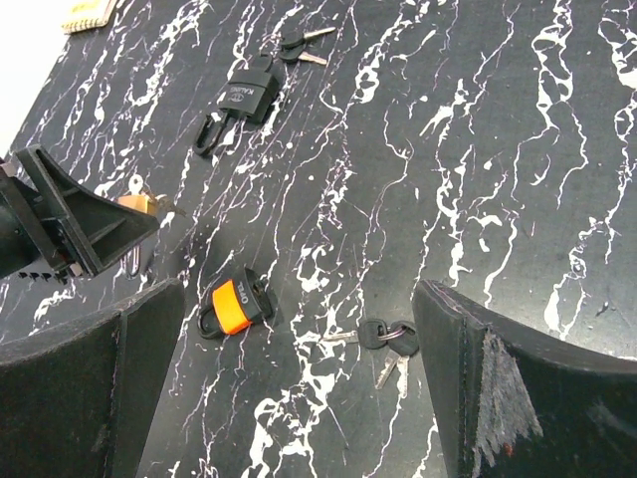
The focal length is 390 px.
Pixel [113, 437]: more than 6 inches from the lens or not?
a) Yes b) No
b) No
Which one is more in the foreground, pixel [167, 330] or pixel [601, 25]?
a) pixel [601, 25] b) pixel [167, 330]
b) pixel [167, 330]
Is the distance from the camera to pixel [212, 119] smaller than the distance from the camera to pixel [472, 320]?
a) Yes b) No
b) No
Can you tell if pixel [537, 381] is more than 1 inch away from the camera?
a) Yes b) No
a) Yes
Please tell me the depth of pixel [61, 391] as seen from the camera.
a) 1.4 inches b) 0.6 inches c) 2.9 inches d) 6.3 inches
c) 2.9 inches
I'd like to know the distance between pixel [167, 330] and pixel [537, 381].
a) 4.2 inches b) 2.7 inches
a) 4.2 inches
